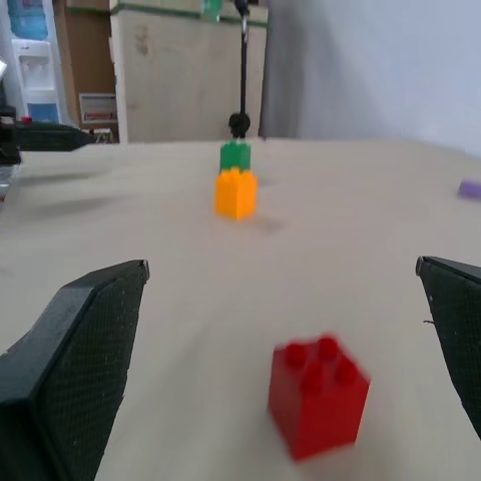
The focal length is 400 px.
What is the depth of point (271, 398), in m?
0.176
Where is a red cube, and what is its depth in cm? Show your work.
Pixel: (318, 396)
Edge pixels: (301, 342), (336, 447)
Apparent size = √((336 - 301)² + (447 - 342)²) = 111 px
Actual size ≈ 4.4 cm
Distance from the camera = focal length × actual size / apparent size = 400 × 4.4 / 111 = 15.9 cm
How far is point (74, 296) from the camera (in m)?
0.073
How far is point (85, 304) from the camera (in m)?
0.071
